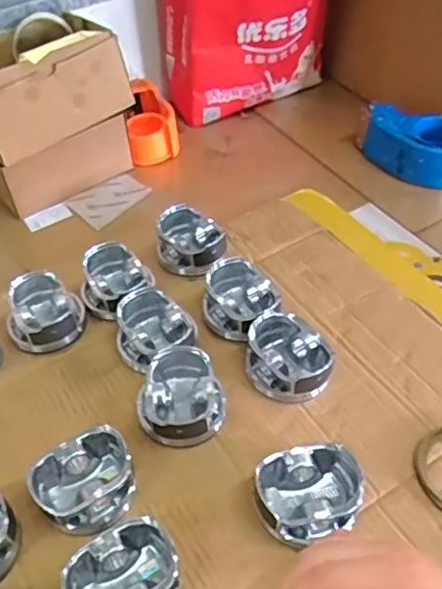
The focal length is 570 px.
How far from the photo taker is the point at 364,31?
0.90m

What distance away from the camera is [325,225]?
2.481 ft

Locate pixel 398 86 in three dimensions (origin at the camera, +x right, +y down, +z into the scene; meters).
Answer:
(0.265, -0.312, 0.891)

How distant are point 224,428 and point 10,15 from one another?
0.60m

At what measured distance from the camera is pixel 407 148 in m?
0.77

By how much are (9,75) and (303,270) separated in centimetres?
40.6

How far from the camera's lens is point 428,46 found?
81.0cm

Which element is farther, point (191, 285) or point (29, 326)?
point (191, 285)

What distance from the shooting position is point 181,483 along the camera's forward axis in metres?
0.52

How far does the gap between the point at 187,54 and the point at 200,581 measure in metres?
0.69

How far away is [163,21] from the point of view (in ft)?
2.77

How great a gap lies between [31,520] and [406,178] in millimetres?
623

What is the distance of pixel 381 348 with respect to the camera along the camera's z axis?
614mm

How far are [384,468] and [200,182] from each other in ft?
1.62

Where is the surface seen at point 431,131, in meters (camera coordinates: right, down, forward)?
(0.277, -0.214, 0.781)

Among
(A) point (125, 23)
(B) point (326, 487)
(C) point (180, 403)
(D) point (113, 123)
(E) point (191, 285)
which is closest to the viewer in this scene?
(B) point (326, 487)

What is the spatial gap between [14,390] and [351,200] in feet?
1.64

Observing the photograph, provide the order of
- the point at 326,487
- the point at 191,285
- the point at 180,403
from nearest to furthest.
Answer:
the point at 326,487, the point at 180,403, the point at 191,285

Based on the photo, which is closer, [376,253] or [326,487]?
[326,487]

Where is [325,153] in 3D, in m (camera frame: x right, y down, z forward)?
(0.148, -0.201, 0.840)

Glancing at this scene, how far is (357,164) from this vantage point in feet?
2.70

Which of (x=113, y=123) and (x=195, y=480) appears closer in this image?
(x=195, y=480)

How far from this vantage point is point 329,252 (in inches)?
27.70
